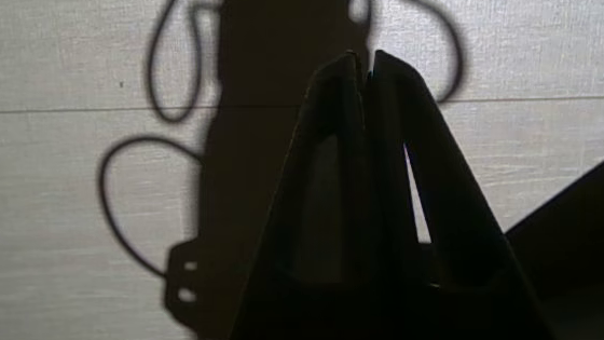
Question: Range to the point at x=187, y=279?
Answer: It's 541 millimeters away.

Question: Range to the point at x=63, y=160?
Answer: It's 499 millimeters away.

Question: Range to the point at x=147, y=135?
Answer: It's 489 millimeters away.

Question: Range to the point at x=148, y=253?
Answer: It's 531 millimeters away.

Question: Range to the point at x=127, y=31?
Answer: It's 458 millimeters away.

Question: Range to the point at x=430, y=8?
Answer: It's 449 millimeters away.

